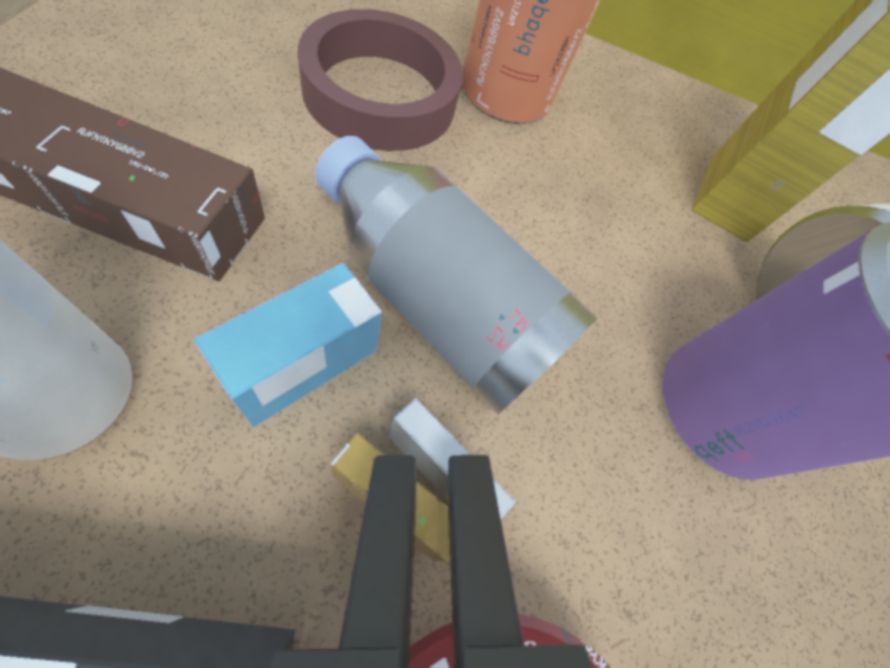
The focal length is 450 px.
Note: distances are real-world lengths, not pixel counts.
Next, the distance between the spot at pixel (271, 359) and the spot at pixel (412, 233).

7.1 centimetres

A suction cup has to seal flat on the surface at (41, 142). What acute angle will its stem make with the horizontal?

90 deg

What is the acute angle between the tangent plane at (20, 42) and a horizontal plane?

0 deg

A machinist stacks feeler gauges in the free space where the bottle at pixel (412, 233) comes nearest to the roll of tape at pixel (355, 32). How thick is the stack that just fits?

3.5 centimetres

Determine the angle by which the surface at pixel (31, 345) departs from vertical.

0 deg

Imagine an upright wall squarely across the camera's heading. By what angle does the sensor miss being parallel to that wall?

62 deg

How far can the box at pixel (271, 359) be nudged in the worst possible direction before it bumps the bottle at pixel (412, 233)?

1.0 centimetres

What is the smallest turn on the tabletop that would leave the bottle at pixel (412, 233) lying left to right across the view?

46 deg

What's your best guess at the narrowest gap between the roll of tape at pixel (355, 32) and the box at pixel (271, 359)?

11.0 centimetres

